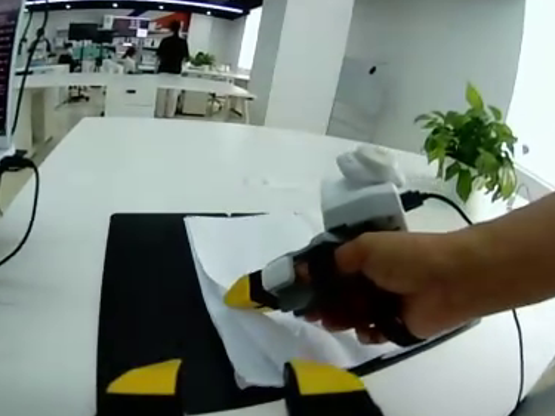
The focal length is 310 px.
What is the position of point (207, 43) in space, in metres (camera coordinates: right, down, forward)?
(-1.480, -3.785, 6.301)

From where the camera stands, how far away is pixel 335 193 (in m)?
0.26

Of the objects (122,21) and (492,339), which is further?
(122,21)

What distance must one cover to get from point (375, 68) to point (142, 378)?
3778mm

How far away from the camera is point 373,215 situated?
0.766 feet

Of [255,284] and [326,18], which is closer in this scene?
[255,284]

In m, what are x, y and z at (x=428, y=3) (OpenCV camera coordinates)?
(1.721, -2.205, 2.562)

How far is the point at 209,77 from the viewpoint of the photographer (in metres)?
4.81

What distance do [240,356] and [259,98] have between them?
299.4 cm

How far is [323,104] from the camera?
10.250 ft

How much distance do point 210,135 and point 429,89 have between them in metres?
2.65

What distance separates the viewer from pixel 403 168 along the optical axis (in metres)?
1.14

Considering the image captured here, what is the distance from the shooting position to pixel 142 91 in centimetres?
208.0

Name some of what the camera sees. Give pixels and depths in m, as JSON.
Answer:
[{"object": "ruffled page", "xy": [249, 245], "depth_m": 0.423}, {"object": "plant", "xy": [472, 147], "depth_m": 0.818}, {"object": "folder", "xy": [136, 296], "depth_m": 0.292}]

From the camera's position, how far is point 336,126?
3897 mm

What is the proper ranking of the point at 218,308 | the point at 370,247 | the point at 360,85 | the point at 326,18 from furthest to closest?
the point at 360,85 → the point at 326,18 → the point at 218,308 → the point at 370,247

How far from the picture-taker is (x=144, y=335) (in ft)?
0.82

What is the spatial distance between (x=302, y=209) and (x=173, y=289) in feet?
1.03
